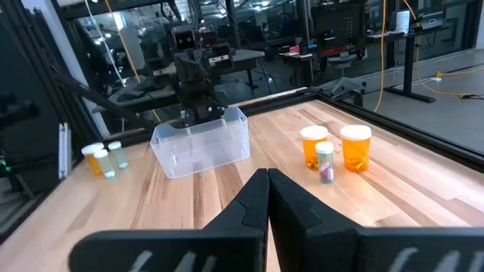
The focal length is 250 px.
Is my hand nearer to the smaller whitish bottle at (x=325, y=147) or to the white cap at (x=313, y=132)?
[1] the white cap [2] the smaller whitish bottle
-> [2] the smaller whitish bottle
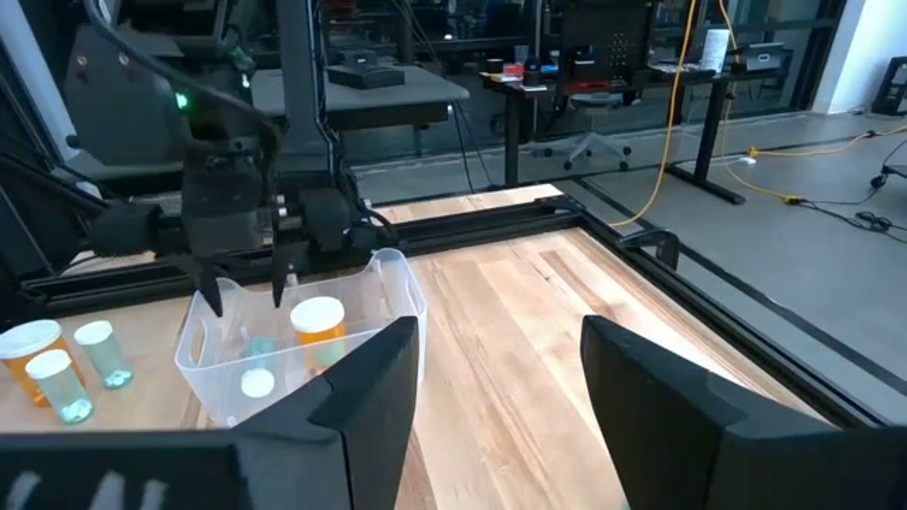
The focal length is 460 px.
Is my hand nearer to the white round cap at (x=316, y=316) or to the smaller whitish bottle at (x=95, y=337)?
[1] the smaller whitish bottle [2] the white round cap
-> [2] the white round cap
